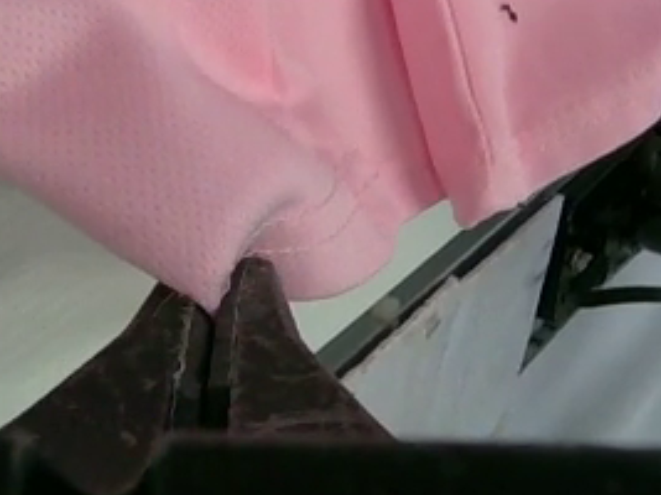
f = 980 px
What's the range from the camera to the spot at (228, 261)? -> about 13.9 cm
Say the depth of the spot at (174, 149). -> about 13.8 cm
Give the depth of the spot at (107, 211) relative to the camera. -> about 13.5 cm
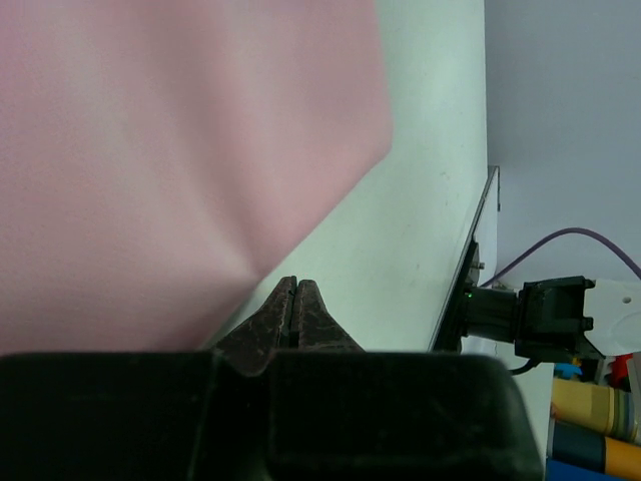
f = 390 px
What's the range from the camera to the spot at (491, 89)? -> about 57.8 cm
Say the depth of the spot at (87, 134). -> about 8.9 cm
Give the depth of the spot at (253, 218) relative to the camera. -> about 14.0 cm
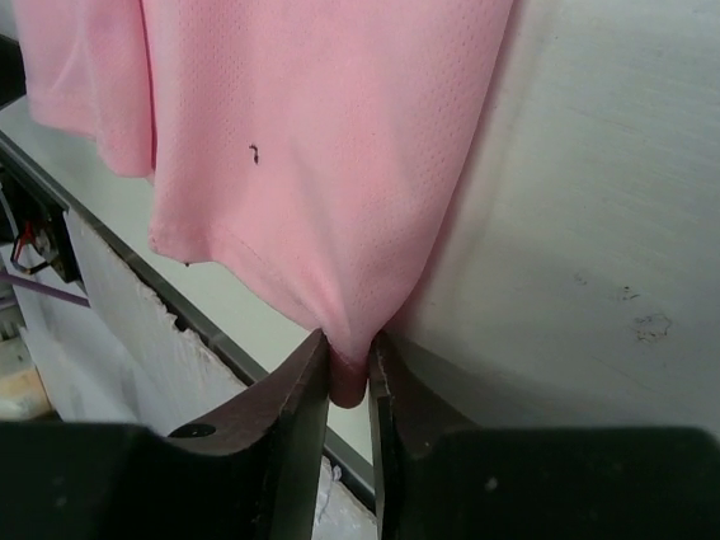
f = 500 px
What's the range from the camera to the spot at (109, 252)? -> about 30.7 cm
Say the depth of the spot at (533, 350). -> about 11.1 cm
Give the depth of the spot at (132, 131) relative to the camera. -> about 19.7 cm
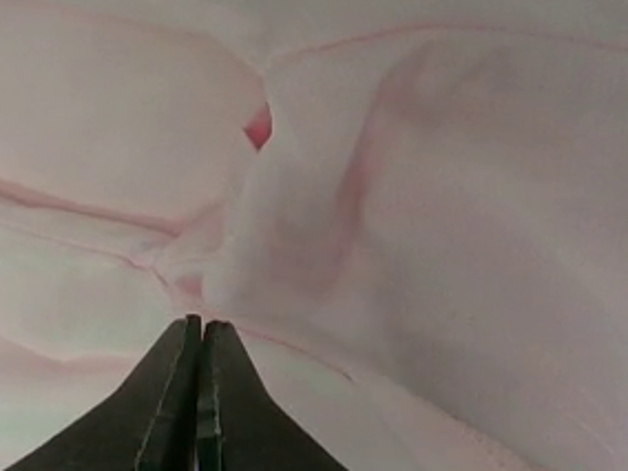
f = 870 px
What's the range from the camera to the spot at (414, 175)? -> about 18.6 cm
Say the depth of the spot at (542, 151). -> about 17.8 cm
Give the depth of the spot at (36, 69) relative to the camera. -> about 20.5 cm
